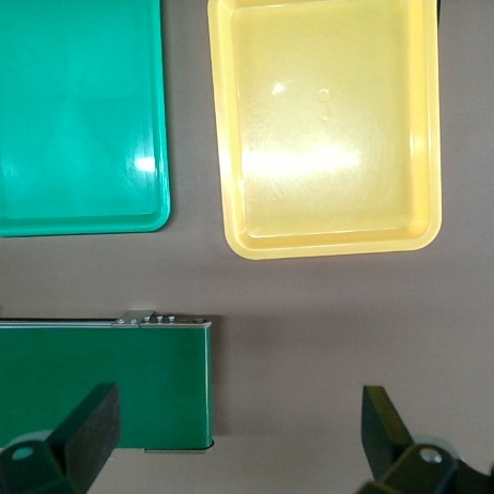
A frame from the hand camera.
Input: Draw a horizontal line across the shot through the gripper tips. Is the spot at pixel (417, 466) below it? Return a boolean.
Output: true
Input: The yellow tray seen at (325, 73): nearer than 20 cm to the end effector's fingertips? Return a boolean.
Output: false
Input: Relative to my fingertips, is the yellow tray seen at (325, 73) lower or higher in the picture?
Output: higher
